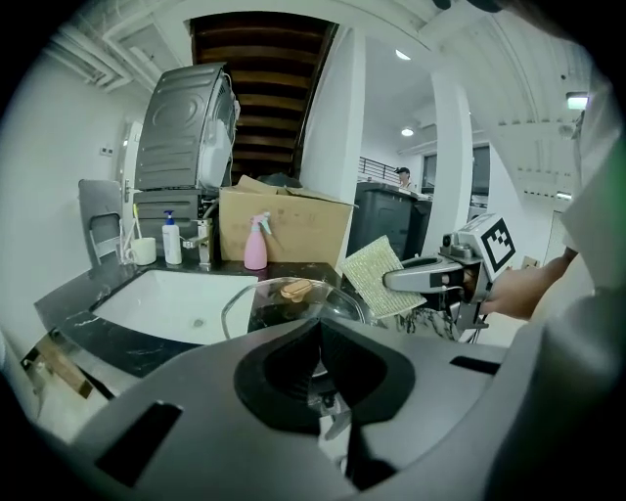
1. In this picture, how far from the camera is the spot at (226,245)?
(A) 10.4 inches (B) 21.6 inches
(B) 21.6 inches
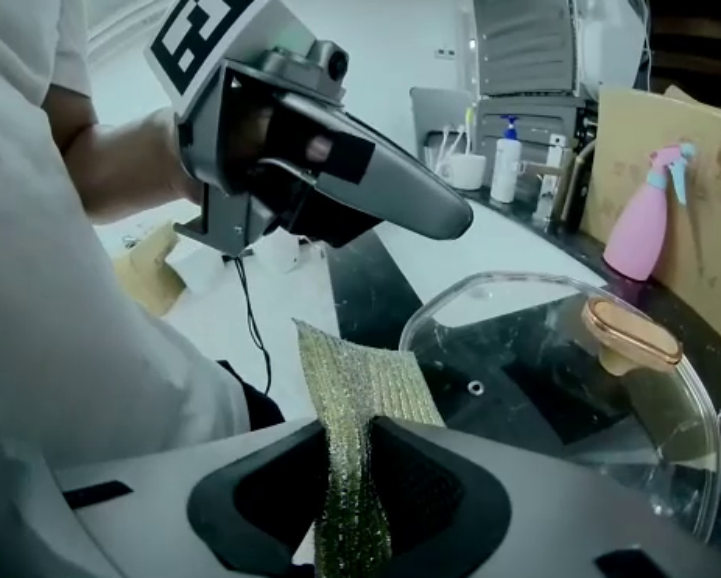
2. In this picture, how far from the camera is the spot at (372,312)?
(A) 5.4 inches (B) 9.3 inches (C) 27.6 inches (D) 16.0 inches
(B) 9.3 inches
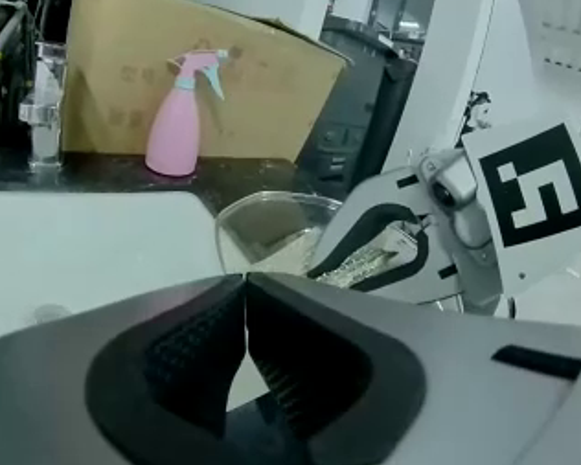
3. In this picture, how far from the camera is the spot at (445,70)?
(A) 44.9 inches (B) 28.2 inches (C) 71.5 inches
(A) 44.9 inches
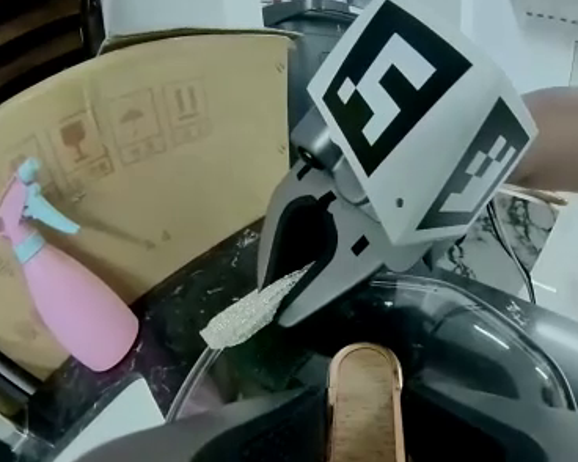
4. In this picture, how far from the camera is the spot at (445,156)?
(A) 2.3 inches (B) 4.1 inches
(A) 2.3 inches
